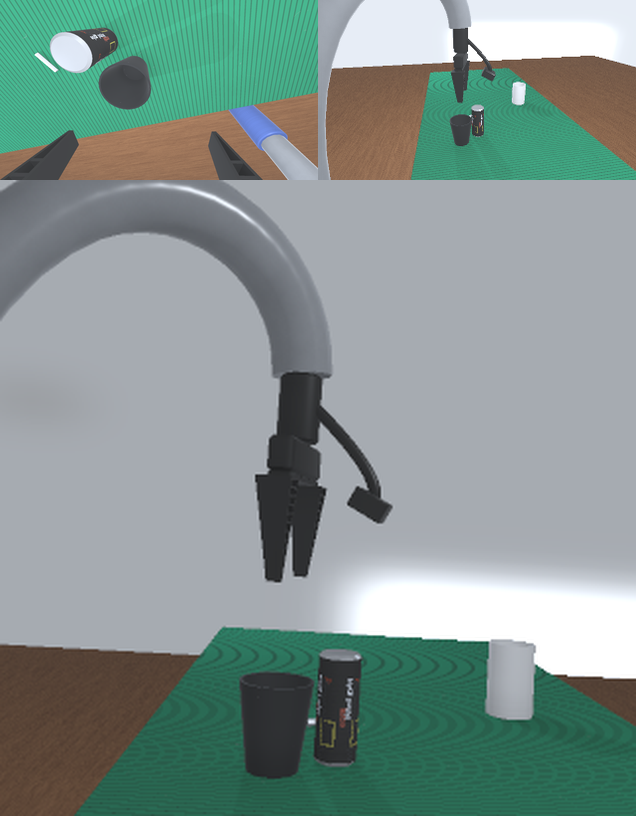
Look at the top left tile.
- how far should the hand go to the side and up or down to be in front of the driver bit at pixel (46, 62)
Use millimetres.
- 250 mm to the left, 1 mm up
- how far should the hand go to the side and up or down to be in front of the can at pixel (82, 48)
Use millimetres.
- 84 mm to the left, 55 mm up
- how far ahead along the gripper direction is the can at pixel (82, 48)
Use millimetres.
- 93 mm
